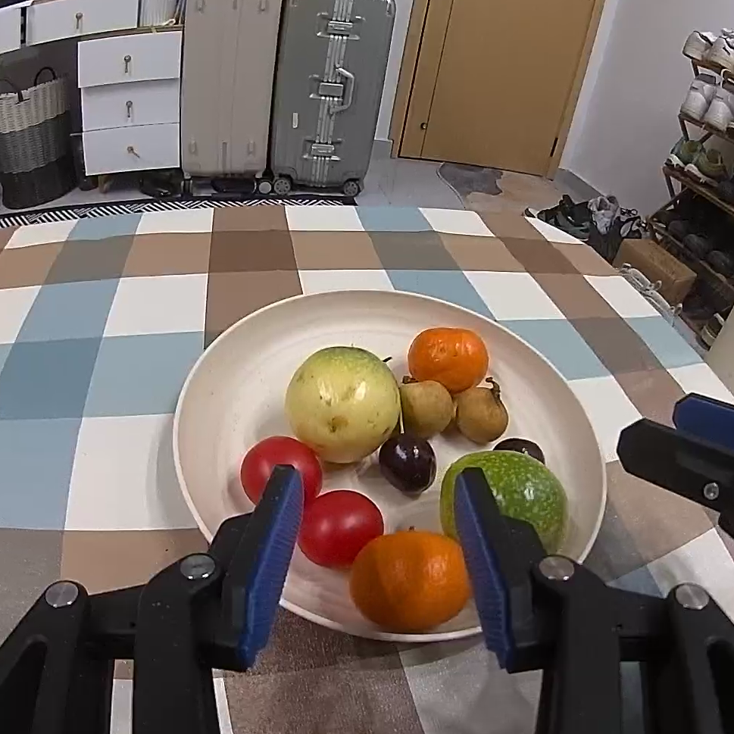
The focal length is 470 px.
the shallow cream round plate distance from lens: 215 mm
viewer distance to the pale yellow-green round fruit located at x=343, y=397: 179 mm
the dark purple plum-like fruit located at x=406, y=458 physical width: 26 mm
the pale yellow-green round fruit located at x=343, y=397_width: 45 mm
